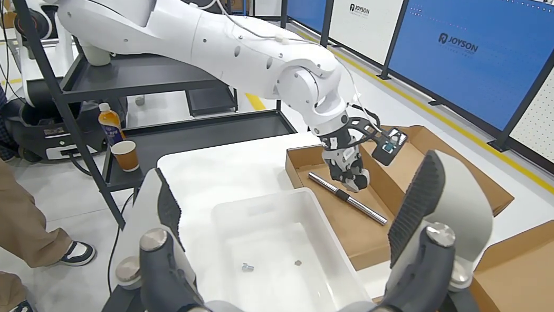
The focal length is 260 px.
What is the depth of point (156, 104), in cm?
173.7
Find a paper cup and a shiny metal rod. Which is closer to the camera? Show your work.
Paper cup: pixel (125, 156), depth ≈ 77.1 cm
Shiny metal rod: pixel (347, 198), depth ≈ 59.3 cm
Depths: 59.3 < 77.1
Answer: shiny metal rod
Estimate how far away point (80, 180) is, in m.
1.15
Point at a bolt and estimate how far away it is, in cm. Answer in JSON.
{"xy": [247, 267], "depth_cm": 45.6}
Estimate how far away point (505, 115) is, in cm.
172.7
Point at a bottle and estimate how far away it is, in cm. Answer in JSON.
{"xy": [110, 123], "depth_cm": 79.3}
